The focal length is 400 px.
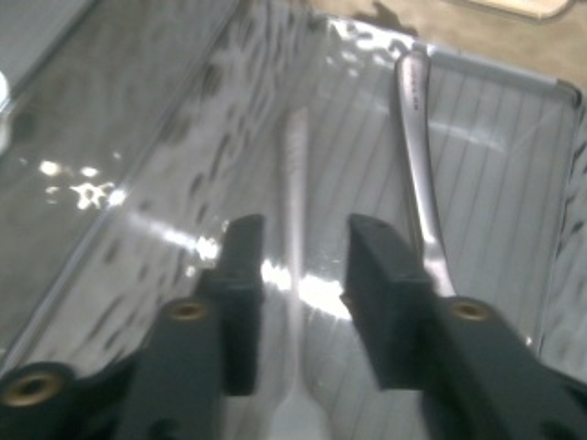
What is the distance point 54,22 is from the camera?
23.2 centimetres

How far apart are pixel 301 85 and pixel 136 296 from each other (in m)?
0.137

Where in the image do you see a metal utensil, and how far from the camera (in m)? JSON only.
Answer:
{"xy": [296, 173], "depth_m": 0.198}

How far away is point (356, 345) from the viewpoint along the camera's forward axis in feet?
0.554

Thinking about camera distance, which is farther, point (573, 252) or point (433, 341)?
point (573, 252)

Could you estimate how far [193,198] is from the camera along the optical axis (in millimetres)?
192

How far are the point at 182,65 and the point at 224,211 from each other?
8.1 cm

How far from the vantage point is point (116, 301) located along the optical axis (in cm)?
17.3

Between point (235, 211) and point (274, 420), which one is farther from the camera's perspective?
point (235, 211)

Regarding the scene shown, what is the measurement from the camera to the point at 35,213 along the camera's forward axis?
14.6 cm

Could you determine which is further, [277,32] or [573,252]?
[277,32]

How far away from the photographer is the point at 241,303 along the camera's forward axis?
76 mm

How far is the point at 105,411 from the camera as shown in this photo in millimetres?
59

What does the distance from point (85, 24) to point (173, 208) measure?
0.278 ft

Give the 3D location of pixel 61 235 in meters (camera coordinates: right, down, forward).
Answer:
(-0.099, 0.007, 0.165)

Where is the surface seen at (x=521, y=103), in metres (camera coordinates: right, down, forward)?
(0.119, -0.061, 0.214)

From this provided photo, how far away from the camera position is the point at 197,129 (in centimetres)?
20.5

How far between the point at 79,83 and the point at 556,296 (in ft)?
0.679
